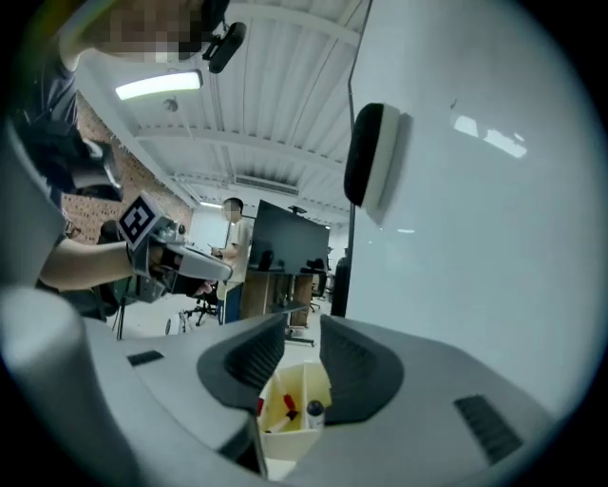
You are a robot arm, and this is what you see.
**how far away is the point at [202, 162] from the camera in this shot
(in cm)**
252.6 cm.

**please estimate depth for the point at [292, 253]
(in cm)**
167.2 cm.

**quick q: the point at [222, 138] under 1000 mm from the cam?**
Nope.

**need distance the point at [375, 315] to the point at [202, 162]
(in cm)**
377.9 cm.

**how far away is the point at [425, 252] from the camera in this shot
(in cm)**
7.8 cm.

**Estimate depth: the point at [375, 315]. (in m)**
0.125 m.

